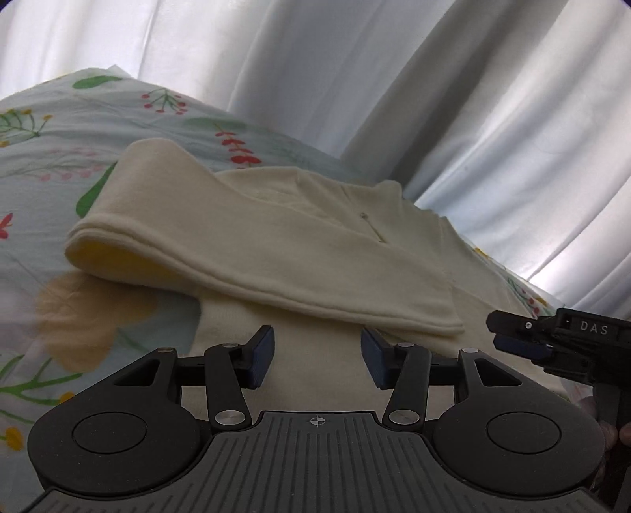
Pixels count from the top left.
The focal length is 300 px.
**Question:** From the camera's viewpoint, is the spot at pixel (333,379) closer in than the spot at pixel (504,457)?
**Answer:** No

**Question:** From the camera's viewpoint, is the spot at pixel (71,326) closer in than the spot at pixel (388,285)?
**Answer:** Yes

**Question:** Which is at a greater distance from the camera, the spot at pixel (383,89) or the spot at pixel (562,266)? Answer in a sentence.
**Answer:** Of the spot at pixel (383,89) and the spot at pixel (562,266), the one sitting further away is the spot at pixel (562,266).

**Question:** Please report the distance between the lens and the spot at pixel (482,154). Answer in a sentence.
**Answer:** The camera is separated from the spot at pixel (482,154) by 389 mm.

**Question:** If you measured straight from the spot at pixel (383,89) to the spot at pixel (504,457) with a ruler, what would you get? Answer in a sentence.
**Answer:** A string stretched from the spot at pixel (383,89) to the spot at pixel (504,457) would measure 413 mm.

